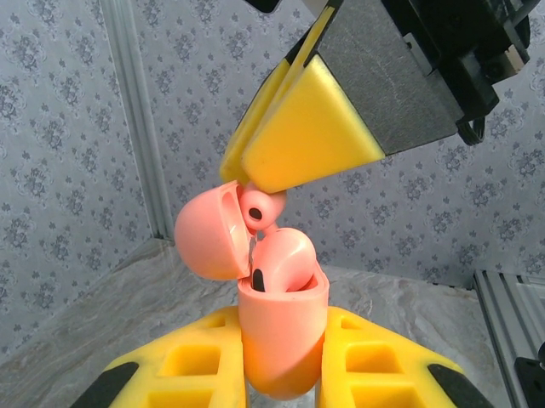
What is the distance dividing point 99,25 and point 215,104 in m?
0.265

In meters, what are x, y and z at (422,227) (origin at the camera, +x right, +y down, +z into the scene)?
(0.292, 0.046, 0.664)

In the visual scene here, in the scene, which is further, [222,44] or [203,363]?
[222,44]

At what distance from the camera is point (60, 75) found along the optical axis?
578 millimetres

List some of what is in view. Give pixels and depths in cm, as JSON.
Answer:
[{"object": "charging case", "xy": [281, 357], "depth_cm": 7.0}, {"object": "earbud", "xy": [255, 206], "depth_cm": 10.1}, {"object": "walls", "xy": [68, 128], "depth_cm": 60.2}]

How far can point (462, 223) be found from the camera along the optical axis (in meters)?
0.636

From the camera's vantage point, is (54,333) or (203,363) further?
(54,333)

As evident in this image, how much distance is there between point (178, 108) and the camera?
722 mm

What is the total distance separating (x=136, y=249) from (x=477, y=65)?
788 millimetres

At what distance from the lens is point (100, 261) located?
27.63 inches

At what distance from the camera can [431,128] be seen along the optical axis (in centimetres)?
10.4

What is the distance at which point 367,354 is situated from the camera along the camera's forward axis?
0.069 meters

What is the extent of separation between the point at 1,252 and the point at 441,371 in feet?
2.118

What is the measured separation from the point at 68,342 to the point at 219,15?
62.4 cm

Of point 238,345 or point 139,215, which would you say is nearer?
point 238,345

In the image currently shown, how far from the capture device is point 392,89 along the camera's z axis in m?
0.099

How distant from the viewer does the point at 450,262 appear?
26.63 inches

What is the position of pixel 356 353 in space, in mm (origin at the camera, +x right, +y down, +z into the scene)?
(16, 31, 69)
